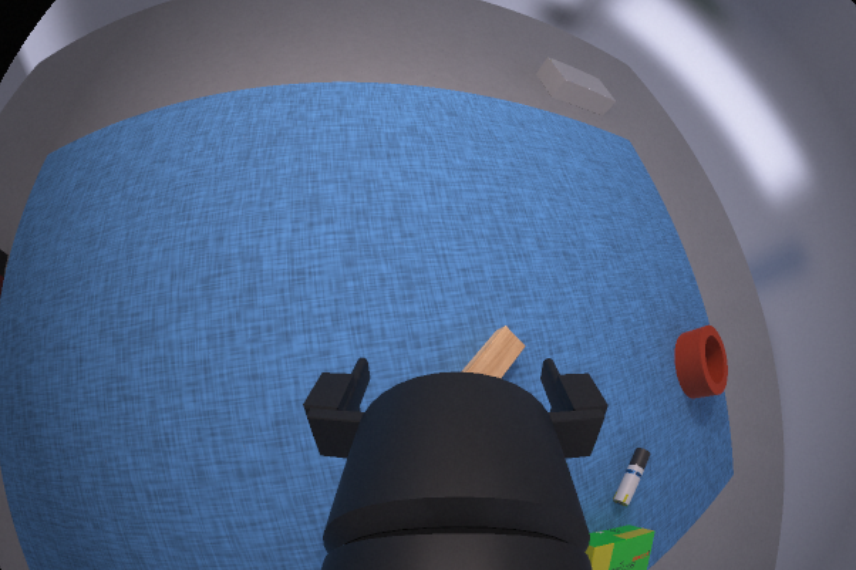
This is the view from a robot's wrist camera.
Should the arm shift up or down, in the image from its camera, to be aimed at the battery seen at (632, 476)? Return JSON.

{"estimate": "down"}

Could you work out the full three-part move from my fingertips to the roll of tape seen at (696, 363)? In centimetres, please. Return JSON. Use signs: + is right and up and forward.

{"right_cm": 34.3, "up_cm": -11.1, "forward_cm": 16.7}

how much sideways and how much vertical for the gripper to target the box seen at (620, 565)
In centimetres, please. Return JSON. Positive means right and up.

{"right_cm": 17.4, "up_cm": -23.6}

